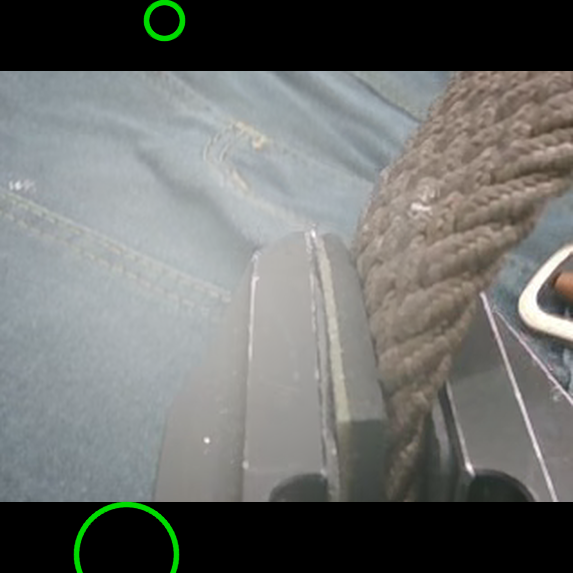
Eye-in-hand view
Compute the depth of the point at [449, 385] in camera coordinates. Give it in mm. 64
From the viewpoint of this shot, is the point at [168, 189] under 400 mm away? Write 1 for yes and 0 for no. 1
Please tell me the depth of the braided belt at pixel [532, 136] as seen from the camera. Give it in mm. 62
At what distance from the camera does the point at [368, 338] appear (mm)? 68
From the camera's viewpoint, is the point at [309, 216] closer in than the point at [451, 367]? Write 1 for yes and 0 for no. 0
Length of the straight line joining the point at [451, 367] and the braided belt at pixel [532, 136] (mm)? 22
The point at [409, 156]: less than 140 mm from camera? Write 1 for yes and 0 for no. 1
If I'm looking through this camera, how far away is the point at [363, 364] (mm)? 65
